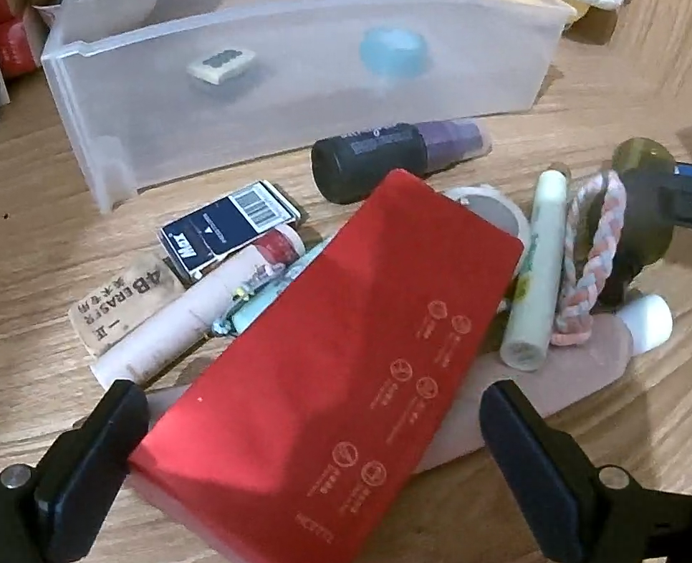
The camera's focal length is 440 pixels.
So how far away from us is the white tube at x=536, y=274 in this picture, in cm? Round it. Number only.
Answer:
14
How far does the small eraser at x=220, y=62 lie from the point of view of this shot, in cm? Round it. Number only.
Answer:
14
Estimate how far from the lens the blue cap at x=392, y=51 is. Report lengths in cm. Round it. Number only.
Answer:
17
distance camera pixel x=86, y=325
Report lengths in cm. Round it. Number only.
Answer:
13
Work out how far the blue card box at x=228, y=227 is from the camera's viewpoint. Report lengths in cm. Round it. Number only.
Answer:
16
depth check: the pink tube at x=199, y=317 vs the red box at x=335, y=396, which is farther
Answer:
pink tube
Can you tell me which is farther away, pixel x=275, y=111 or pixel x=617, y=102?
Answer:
pixel x=617, y=102
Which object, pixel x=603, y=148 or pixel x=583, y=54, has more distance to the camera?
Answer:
pixel x=583, y=54
